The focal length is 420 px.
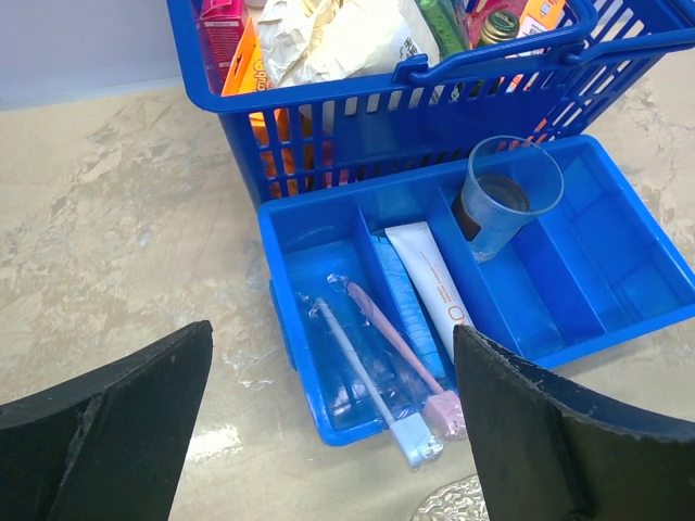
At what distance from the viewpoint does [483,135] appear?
37.7 cm

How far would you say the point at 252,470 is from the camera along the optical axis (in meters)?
0.34

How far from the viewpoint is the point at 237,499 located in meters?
0.33

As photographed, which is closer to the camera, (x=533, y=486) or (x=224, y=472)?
(x=533, y=486)

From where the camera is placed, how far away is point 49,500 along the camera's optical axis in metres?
0.07

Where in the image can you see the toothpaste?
(426, 277)

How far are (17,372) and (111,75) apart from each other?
347 millimetres

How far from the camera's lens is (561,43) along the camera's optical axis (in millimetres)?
278

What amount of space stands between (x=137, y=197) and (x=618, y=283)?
1.662 ft

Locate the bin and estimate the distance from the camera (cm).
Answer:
(630, 271), 41.4 cm

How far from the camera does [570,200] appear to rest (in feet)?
1.52

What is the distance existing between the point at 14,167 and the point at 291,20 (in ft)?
1.19

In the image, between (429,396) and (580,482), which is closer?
(580,482)

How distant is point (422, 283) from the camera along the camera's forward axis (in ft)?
1.31

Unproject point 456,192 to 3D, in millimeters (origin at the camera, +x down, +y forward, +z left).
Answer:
(-70, 417, -101)

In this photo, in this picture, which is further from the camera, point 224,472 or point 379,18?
point 224,472

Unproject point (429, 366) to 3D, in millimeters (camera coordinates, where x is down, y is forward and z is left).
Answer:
(86, 355, -63)

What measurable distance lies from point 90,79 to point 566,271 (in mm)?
563

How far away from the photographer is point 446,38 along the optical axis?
37.8 centimetres
